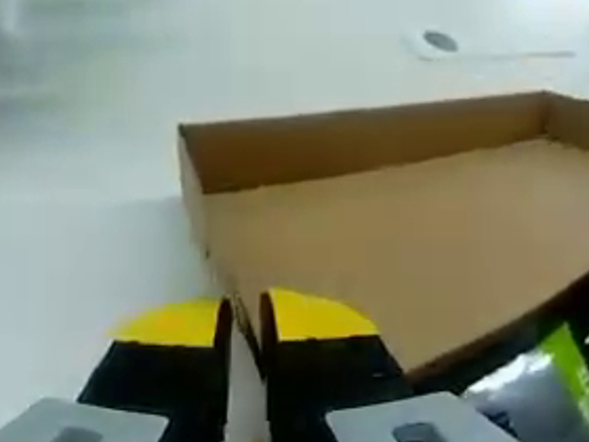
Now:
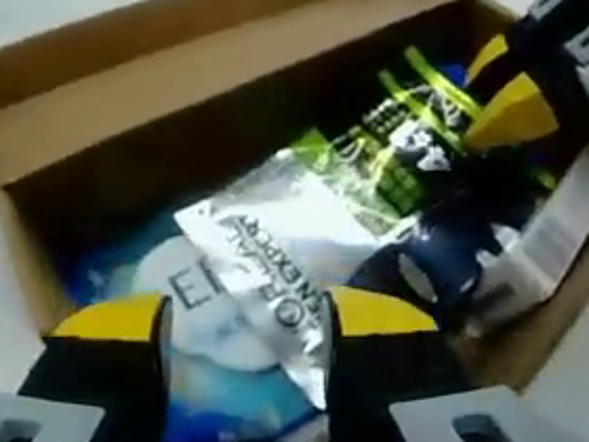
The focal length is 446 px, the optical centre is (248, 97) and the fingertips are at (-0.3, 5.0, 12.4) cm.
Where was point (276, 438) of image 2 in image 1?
out of view
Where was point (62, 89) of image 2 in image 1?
[280, 189]
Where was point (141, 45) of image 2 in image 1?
[367, 158]
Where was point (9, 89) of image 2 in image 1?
[218, 171]
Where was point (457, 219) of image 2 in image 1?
out of view
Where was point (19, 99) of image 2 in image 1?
[232, 189]
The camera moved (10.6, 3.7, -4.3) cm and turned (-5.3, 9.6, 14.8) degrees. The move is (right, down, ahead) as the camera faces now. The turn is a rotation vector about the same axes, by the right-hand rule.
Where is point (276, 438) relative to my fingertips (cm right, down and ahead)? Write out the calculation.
Match in image 1: out of view, so can't triangulate
Depth by eye ≈ 13.3 cm
Right of the camera ≈ 1.1 cm
Down from the camera ≈ 13.0 cm
Offset = (right, down, depth) − fingertips = (1.1, 13.0, 13.3) − (-0.3, 5.0, 12.4) = (1.4, 8.0, 0.9) cm
Would the fingertips close on that exact spot? no
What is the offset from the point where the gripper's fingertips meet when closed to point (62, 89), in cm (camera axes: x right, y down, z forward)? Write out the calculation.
Match in image 1: (280, 189)
Lens distortion: too large to triangulate
Depth by eye ≈ 27.9 cm
Right of the camera ≈ -12.4 cm
Down from the camera ≈ -0.5 cm
Offset = (right, down, depth) − fingertips = (-12.4, -0.5, 27.9) − (-0.3, 5.0, 12.4) = (-12.1, -5.5, 15.5) cm
Would the fingertips close on that exact spot? no
